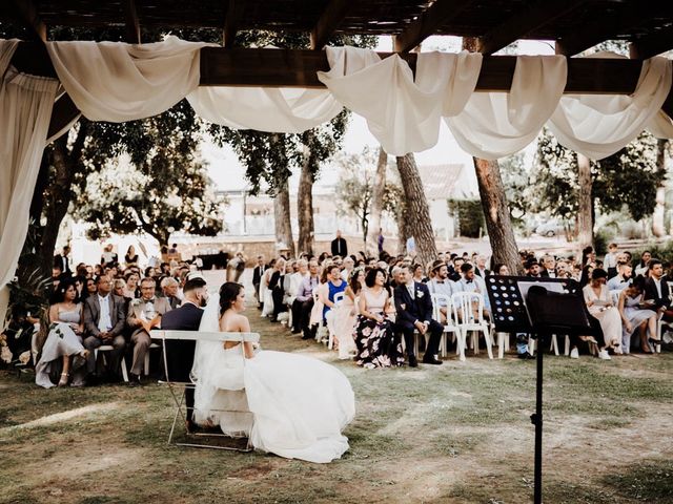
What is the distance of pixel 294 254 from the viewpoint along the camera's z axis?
87.3 ft

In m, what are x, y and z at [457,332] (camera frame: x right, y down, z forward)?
(1.65, 1.09, 9.36)

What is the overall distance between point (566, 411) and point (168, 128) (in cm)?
733

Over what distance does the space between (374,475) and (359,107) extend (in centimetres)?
276

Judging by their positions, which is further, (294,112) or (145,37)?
(145,37)

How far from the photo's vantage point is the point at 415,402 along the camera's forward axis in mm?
6828

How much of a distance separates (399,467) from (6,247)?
320 cm

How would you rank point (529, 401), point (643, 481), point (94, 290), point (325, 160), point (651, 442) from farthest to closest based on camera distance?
point (325, 160), point (94, 290), point (529, 401), point (651, 442), point (643, 481)

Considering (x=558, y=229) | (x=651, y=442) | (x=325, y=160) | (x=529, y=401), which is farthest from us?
(x=558, y=229)

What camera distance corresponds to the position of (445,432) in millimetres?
5770

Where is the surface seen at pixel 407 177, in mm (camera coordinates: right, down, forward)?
(1471, -1536, 14297)

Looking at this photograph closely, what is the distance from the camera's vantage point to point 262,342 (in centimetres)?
1130

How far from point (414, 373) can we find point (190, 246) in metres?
28.0

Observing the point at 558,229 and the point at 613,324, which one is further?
the point at 558,229

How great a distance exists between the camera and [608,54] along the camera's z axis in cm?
593

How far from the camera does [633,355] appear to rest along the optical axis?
955 centimetres

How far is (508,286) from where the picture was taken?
4.32m

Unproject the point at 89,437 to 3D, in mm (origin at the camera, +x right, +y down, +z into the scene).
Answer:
(-2051, 1544, 5738)

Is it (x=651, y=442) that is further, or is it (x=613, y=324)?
(x=613, y=324)

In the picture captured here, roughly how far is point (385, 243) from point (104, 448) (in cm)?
2876

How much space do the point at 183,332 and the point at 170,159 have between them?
59.9ft

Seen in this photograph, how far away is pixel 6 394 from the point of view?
739cm

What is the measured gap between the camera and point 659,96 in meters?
5.87
